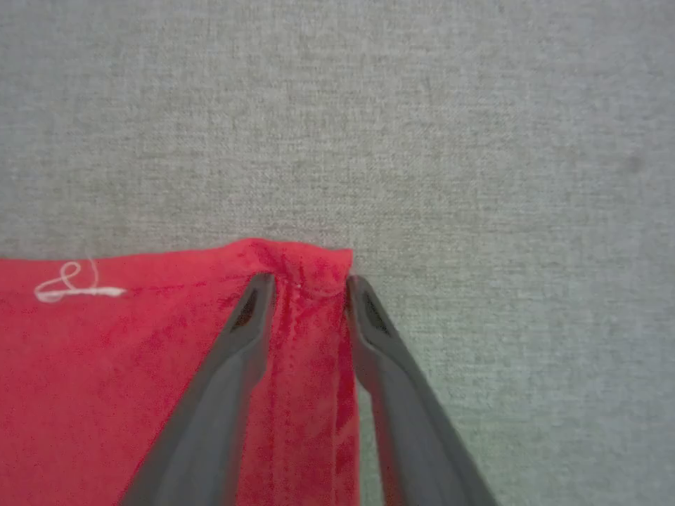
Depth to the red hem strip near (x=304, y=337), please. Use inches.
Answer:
The depth is 4.0 inches.
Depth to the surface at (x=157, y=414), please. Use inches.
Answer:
The depth is 3.8 inches.
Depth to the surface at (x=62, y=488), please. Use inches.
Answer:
The depth is 3.6 inches.
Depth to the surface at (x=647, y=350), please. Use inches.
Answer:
The depth is 4.3 inches.
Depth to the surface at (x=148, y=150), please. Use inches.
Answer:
The depth is 4.0 inches.
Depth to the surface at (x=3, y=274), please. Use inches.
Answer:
The depth is 3.7 inches.
